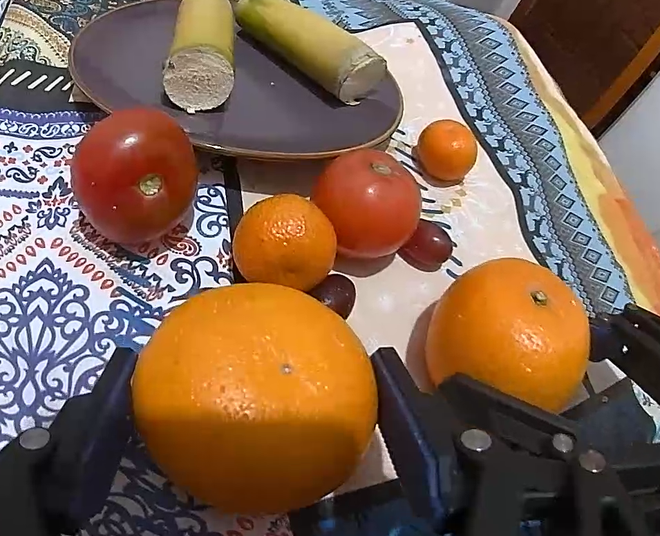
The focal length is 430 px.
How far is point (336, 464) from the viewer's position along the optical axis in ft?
0.309

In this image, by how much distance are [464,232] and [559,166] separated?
0.408 ft

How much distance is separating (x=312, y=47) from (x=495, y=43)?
0.583 ft

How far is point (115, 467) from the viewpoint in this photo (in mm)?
80

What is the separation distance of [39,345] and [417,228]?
0.159 meters

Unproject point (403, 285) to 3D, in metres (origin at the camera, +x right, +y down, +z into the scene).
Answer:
(0.033, 0.008, 0.186)

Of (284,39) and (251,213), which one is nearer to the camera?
(251,213)

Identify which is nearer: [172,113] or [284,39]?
[172,113]

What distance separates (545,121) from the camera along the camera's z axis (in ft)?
0.937

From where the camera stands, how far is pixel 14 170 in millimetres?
146

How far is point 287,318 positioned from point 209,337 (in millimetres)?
20

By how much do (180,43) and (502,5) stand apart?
239.5 cm

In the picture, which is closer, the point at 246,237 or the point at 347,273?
the point at 246,237

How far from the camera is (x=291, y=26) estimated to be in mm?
230

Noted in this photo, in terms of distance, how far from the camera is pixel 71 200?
14.9cm

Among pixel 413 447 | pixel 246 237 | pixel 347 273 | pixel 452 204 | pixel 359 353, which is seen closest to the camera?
pixel 413 447

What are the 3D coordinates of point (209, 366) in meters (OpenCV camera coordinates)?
(-0.026, 0.022, 0.090)

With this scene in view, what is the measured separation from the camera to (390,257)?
19.2 cm

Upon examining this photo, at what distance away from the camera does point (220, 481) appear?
0.087 metres

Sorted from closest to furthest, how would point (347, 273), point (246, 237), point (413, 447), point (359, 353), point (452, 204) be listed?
1. point (413, 447)
2. point (359, 353)
3. point (246, 237)
4. point (347, 273)
5. point (452, 204)

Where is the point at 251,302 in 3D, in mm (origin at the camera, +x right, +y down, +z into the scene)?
(-19, 9, 104)

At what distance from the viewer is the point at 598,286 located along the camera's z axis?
0.233 m

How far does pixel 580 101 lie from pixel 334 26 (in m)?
1.964
